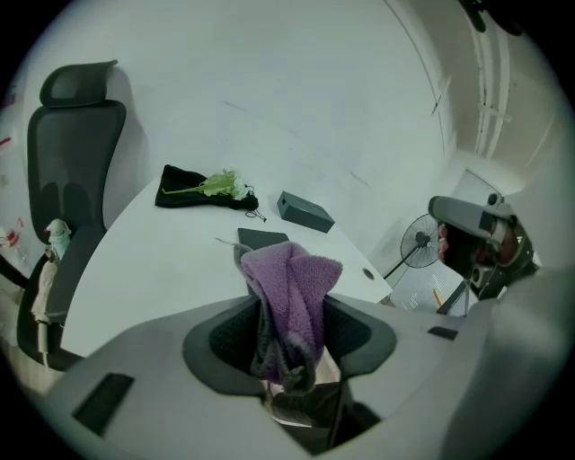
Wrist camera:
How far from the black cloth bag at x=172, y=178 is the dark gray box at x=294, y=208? 0.461 meters.
